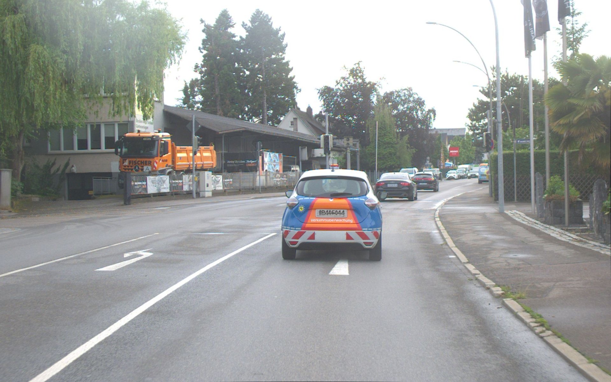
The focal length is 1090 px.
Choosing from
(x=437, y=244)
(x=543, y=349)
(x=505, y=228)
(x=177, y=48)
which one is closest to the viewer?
(x=543, y=349)

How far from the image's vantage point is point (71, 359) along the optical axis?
839 centimetres

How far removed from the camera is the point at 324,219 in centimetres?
1760

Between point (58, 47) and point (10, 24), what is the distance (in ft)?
7.54

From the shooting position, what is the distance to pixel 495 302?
1237 centimetres

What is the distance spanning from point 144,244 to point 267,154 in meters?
52.9

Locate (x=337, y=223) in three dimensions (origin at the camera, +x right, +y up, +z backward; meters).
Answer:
(0.55, -0.58, -17.55)

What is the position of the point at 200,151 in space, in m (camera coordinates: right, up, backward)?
(-5.66, 1.96, -59.95)

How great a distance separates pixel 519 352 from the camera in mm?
9020

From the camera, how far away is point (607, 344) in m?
9.01

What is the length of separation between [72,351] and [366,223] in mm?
9269

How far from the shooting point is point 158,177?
50.6 meters

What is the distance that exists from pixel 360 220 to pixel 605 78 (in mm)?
8358

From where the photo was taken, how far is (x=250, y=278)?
14.7m

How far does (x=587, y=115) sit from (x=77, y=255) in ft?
37.0

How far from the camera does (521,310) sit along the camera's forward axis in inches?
450

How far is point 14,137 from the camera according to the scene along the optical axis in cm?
5679

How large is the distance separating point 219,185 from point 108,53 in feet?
40.2

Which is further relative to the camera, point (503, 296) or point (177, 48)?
point (177, 48)

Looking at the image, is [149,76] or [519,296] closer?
[519,296]

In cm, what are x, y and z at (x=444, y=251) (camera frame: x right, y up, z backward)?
(256, -116, -1983)

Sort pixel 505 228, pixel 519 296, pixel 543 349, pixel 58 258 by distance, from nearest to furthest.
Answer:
pixel 543 349 < pixel 519 296 < pixel 58 258 < pixel 505 228

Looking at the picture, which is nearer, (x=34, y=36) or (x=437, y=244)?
(x=437, y=244)
